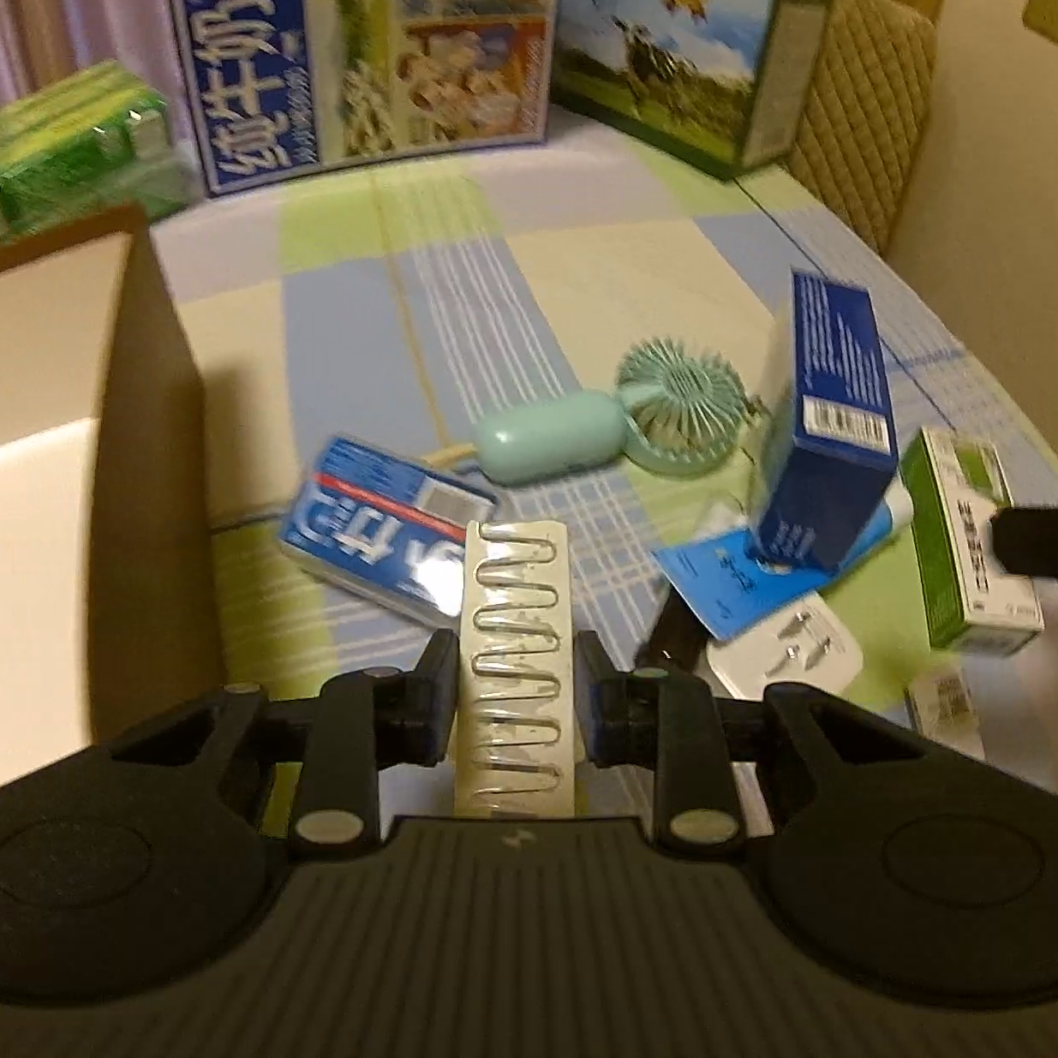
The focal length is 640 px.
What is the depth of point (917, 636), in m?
0.255
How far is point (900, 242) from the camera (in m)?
0.859
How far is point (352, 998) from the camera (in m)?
0.037
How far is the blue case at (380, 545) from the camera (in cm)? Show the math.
Physical size ≈ 5.5 cm
Endpoints: (360, 594), (415, 462)
Size in pixels = √((415 - 360)² + (594 - 462)²) = 143 px
Distance from the camera = focal length · physical size / size in pixels = 640 · 5.5 / 143 = 24.6 cm
